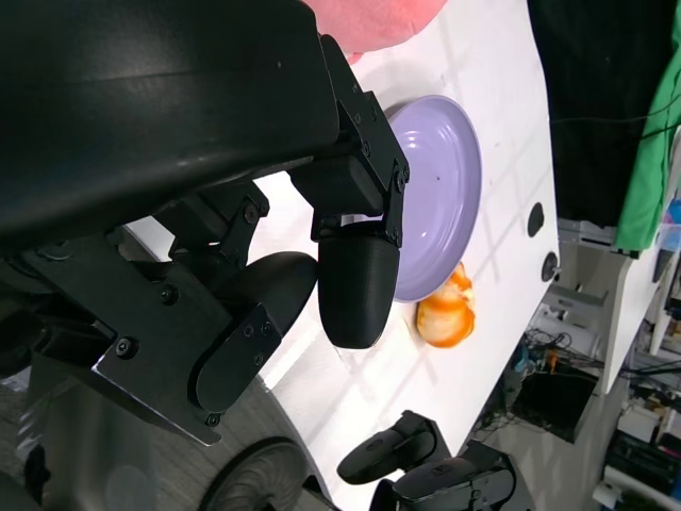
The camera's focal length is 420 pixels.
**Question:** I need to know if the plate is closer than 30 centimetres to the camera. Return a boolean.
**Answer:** False

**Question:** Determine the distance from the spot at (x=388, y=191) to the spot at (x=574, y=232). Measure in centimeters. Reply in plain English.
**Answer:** Taking depth into account, the spot at (x=388, y=191) and the spot at (x=574, y=232) are 110.6 centimetres apart.

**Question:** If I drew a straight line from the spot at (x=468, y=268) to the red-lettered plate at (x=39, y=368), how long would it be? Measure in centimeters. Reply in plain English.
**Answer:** This photo doesn't show any red-lettered plate.

